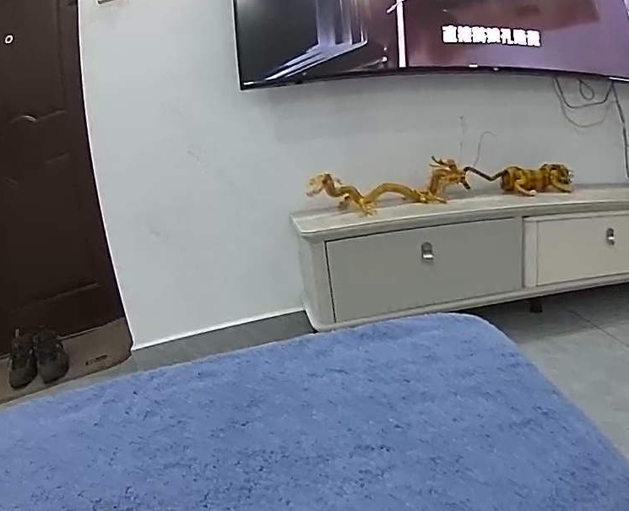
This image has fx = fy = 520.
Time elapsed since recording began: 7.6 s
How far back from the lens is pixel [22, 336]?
Approximately 1.83 meters.
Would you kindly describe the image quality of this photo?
The photo is fairly soft and slightly blurry, though the main objects are still recognisable.
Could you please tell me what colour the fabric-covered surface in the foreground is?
Blue
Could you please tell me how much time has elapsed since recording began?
The time elapsed since recording began is 7.6 seconds.
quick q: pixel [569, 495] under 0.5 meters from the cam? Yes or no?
Yes
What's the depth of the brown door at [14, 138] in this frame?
1.97 meters from the camera.
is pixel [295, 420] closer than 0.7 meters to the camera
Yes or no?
Yes
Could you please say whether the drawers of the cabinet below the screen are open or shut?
They are shut.
